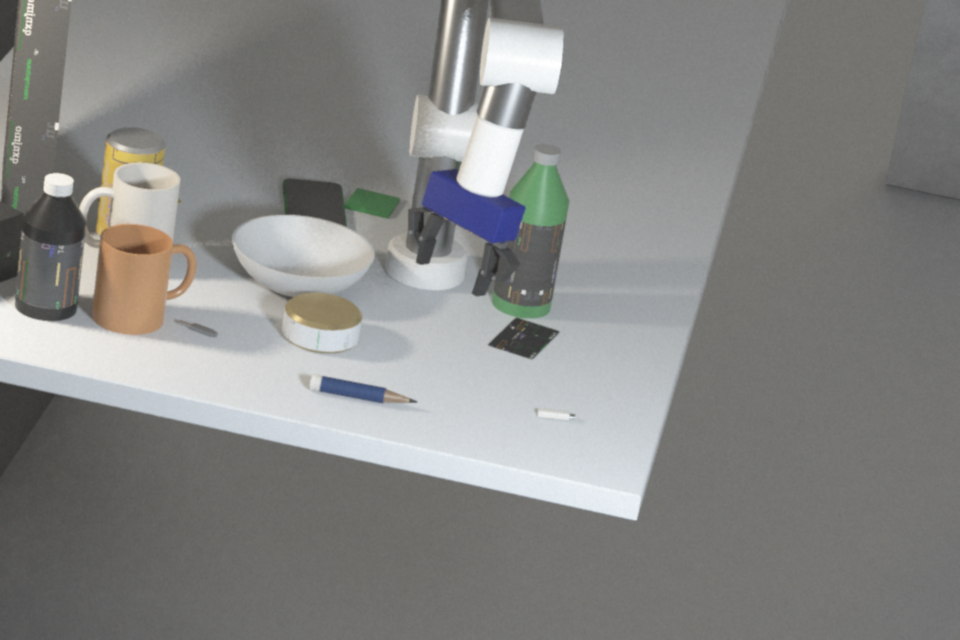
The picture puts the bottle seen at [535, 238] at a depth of 3.87 metres.
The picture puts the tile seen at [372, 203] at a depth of 4.11 metres.
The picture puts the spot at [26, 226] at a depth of 3.70 metres.
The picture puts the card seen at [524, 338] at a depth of 3.86 metres.
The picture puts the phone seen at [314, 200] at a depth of 4.09 metres.
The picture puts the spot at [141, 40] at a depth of 4.47 metres.
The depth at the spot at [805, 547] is 5.23 metres.
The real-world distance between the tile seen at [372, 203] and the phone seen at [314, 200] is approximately 0.07 metres.
